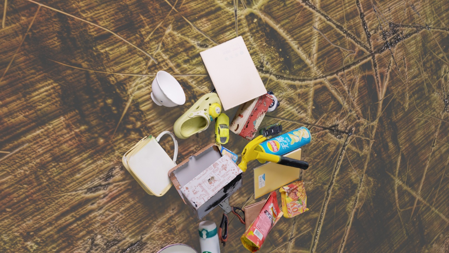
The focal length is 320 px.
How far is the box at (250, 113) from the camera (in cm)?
107.7
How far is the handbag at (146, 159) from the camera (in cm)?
98.9
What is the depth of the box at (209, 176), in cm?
97.8
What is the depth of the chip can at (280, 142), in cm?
116.6
